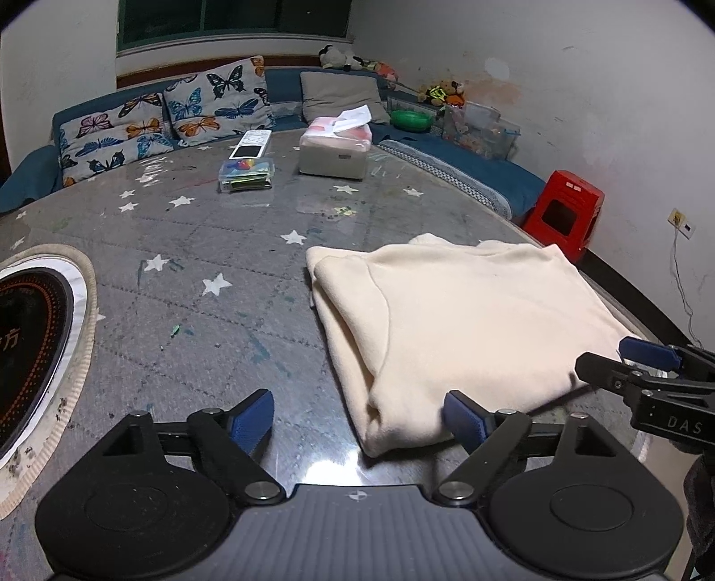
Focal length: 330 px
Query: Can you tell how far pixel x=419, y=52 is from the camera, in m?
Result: 1.920m
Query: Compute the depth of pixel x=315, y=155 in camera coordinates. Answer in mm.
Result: 380mm
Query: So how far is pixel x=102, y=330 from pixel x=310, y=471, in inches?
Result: 7.0in
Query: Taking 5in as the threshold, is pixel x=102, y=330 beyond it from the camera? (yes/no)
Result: yes
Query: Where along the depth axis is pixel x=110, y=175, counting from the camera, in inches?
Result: 14.6in
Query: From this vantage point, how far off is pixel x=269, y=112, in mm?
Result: 1670mm
